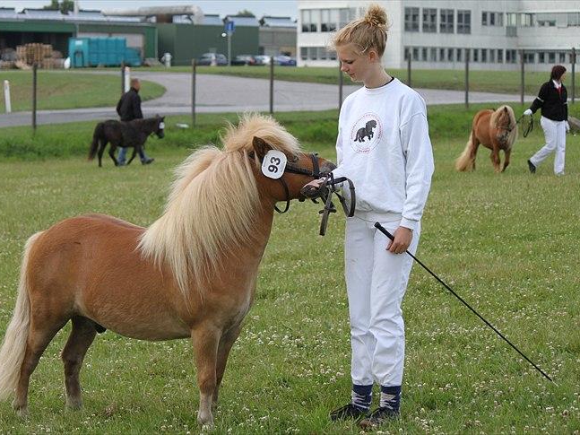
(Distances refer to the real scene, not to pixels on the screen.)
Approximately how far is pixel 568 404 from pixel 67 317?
3320 mm

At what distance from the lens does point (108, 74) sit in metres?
56.9

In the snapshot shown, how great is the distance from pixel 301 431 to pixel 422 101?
7.09 feet

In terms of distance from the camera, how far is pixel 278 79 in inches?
2264

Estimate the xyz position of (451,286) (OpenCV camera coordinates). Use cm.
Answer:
(167, 71, 1027)

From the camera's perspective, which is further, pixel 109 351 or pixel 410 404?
pixel 109 351

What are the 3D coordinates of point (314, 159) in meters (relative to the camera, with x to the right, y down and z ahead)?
(0.15, -0.36, 6.05)

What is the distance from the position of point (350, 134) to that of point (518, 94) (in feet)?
131

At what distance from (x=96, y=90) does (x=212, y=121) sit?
55.3 ft

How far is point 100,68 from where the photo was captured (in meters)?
74.9

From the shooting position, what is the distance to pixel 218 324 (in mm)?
5976

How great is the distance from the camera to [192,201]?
6.06 meters

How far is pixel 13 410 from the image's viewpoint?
6.73 meters

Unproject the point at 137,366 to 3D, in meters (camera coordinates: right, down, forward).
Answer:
(-1.21, 1.18, 7.87)

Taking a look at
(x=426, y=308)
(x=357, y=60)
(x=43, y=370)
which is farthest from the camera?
(x=426, y=308)

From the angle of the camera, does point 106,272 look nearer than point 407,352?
Yes

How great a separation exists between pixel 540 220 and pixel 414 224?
859 cm

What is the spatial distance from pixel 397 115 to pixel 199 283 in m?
1.56

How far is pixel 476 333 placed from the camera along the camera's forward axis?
8.41m

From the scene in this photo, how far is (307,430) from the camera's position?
6172 mm

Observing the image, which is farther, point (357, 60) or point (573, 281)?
point (573, 281)

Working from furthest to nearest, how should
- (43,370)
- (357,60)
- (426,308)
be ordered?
(426,308), (43,370), (357,60)

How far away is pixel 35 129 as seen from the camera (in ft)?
92.1
